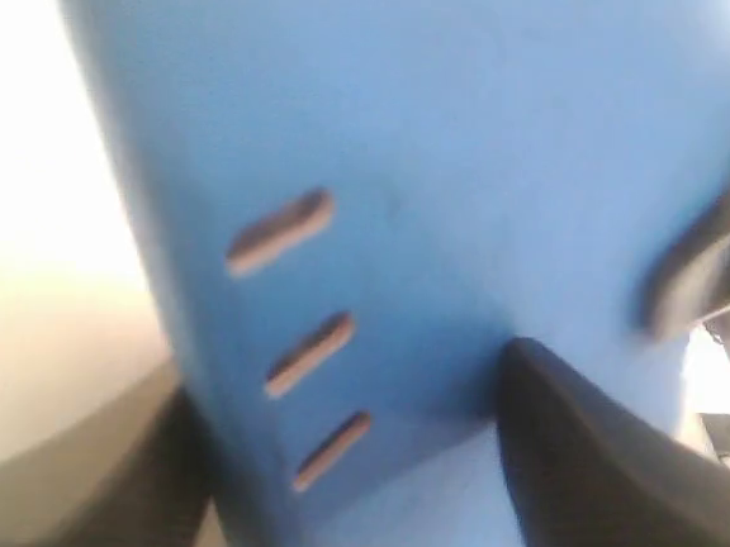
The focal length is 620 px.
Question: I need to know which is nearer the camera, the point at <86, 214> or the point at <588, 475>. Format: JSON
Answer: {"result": "point at <588, 475>"}

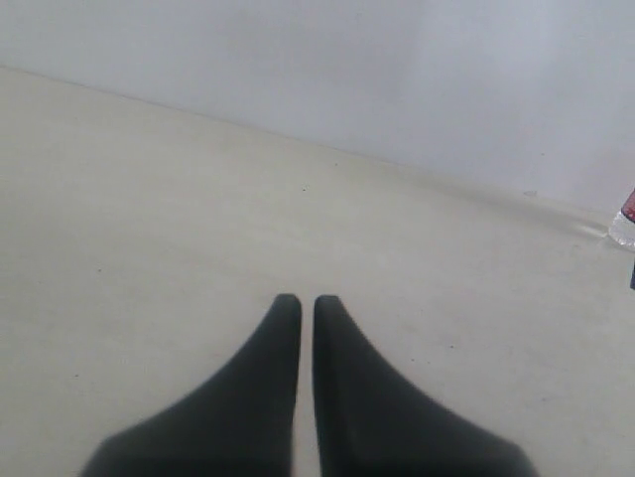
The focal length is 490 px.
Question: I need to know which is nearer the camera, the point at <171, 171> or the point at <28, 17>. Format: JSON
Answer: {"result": "point at <171, 171>"}

